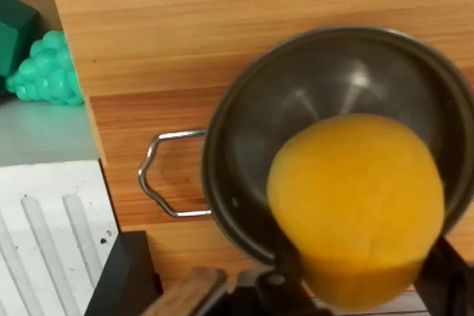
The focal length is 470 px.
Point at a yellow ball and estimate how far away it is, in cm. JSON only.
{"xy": [353, 181], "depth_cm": 14.3}
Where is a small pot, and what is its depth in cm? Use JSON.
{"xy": [343, 70], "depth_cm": 17.3}
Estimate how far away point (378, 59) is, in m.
0.17
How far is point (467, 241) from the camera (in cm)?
21.7
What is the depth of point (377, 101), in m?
0.18
